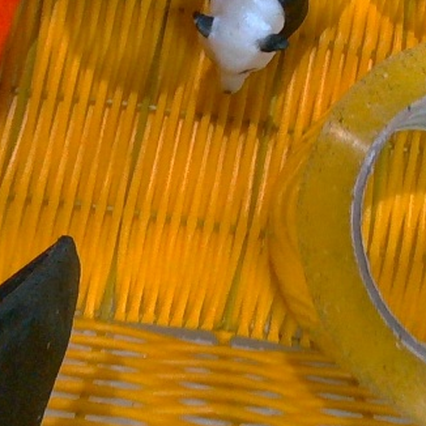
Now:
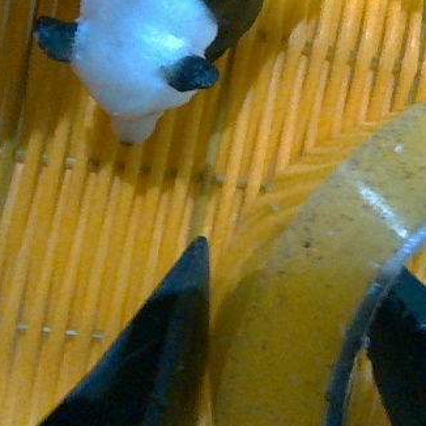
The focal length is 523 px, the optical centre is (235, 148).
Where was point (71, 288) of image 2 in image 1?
[183, 191]
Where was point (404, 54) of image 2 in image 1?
[392, 49]
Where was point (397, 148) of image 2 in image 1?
[385, 75]
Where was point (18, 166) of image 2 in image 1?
[151, 115]
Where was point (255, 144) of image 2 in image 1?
[299, 104]
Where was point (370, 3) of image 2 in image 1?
[369, 17]
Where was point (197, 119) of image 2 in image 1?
[262, 88]
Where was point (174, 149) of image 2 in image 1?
[248, 107]
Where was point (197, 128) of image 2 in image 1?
[262, 94]
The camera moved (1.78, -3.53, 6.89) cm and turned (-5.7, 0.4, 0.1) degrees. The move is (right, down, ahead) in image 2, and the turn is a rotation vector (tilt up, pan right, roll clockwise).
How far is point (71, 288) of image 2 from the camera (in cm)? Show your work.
In image 1: (183, 191)
Lens distortion: small
With the camera's turn undone = (183, 191) rotated by (5.7, -0.4, -0.1) degrees = (180, 139)
Disparity in y = 139 - 288 = -149 px
Pixels from centre = 139 - 148 = -9 px
Depth = (focal length * move down - pixels from centre * move ahead) / disparity = (523 * (-3.53) - (-9) * 6.89) / (-149) = (-1846.19 - (-62.01)) / (-149) = -1784.18 / (-149) = 12.0 cm
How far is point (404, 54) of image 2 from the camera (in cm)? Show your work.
In image 1: (392, 49)
Lens distortion: small
With the camera's turn undone = (392, 49) rotated by (5.7, -0.4, -0.1) degrees = (392, -6)
Disparity in y = -6 - 54 = -60 px
Pixels from centre = -6 - 148 = -154 px
Depth = (focal length * move down - pixels from centre * move ahead) / disparity = (523 * (-3.53) - (-154) * 6.89) / (-60) = (-1846.19 - (-1061.06)) / (-60) = -785.13 / (-60) = 13.1 cm
